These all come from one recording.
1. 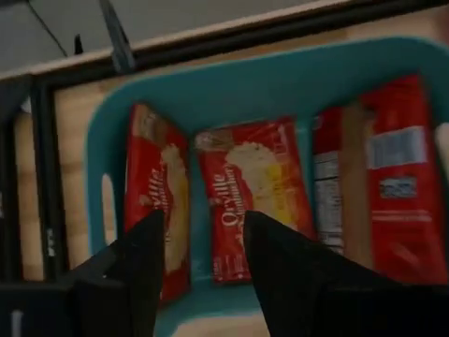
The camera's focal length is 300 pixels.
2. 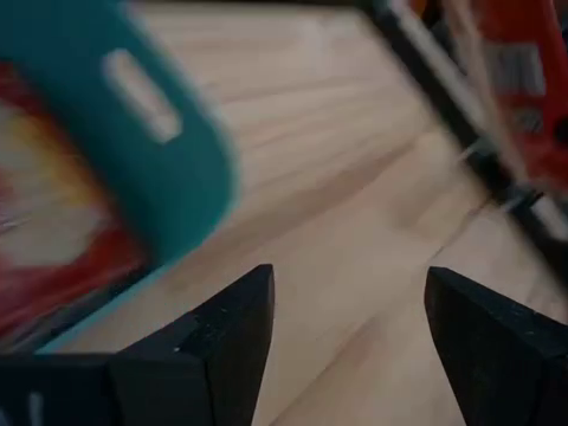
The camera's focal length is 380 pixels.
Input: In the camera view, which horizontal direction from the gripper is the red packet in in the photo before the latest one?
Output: Right
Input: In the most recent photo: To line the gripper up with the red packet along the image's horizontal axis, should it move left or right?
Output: Left
